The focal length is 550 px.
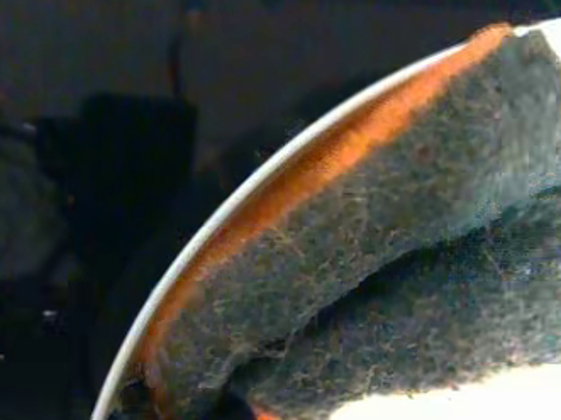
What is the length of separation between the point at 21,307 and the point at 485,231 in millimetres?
89

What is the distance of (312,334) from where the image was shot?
0.104 metres

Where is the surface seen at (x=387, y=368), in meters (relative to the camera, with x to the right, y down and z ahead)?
(0.020, 0.030, 0.111)

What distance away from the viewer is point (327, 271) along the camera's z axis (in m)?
0.100

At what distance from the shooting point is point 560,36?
0.110 m

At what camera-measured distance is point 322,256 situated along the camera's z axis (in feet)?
0.326

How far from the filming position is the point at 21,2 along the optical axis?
85mm

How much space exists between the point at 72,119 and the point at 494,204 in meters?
0.080

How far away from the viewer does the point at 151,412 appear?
77 millimetres

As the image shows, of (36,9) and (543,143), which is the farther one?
(543,143)

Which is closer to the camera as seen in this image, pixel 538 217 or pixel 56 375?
pixel 56 375

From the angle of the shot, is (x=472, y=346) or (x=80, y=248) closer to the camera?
(x=80, y=248)

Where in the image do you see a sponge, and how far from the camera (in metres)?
(399,241), 0.104 metres

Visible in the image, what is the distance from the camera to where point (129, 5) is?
92 mm

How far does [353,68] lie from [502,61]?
0.026 metres

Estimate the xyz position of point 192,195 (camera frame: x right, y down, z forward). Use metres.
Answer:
(-0.016, -0.003, 0.099)

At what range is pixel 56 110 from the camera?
3.56 inches

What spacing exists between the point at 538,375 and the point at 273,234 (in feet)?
0.228
